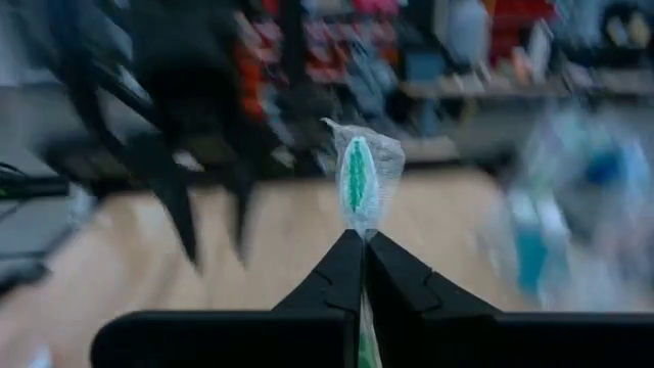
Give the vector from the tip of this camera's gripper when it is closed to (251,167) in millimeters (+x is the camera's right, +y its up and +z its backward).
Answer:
(-58, 30, -97)

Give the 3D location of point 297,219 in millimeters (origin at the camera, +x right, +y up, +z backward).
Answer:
(-48, -52, -521)

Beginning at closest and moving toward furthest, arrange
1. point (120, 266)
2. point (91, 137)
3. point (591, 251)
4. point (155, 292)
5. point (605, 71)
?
point (91, 137) < point (591, 251) < point (155, 292) < point (120, 266) < point (605, 71)

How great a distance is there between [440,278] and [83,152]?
0.219m

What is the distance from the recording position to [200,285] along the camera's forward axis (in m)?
0.387

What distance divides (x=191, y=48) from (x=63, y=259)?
1.397 feet

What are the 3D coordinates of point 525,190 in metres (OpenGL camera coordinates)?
(0.235, -0.006, -0.391)

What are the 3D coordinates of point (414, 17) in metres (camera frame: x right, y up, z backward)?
(0.547, 1.073, -2.099)

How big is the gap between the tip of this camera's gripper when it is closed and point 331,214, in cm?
42.8

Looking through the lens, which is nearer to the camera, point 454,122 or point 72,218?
point 72,218

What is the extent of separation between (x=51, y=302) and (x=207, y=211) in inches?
9.08

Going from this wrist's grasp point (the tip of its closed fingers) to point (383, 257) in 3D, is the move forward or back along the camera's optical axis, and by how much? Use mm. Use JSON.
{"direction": "back", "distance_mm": 26}

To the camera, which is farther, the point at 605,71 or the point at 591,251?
the point at 605,71

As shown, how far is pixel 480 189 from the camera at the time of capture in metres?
0.605

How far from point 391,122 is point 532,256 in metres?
2.073

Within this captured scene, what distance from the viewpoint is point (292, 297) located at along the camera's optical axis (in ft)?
0.205

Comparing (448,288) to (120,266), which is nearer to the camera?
(448,288)

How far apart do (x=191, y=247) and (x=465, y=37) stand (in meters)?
2.524

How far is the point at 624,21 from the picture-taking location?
8.048 feet

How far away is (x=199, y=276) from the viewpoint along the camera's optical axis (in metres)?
0.402

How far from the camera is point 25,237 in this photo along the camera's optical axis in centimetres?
47.9

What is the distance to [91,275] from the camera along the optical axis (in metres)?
0.406

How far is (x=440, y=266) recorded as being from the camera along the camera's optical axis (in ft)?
1.354

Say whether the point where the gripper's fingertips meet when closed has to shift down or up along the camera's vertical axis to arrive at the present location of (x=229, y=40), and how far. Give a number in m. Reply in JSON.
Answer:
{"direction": "up", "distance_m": 0.095}

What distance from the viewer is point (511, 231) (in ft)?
1.249

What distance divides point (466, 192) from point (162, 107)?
21.10 inches

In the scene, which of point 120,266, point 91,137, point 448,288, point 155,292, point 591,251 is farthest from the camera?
point 120,266
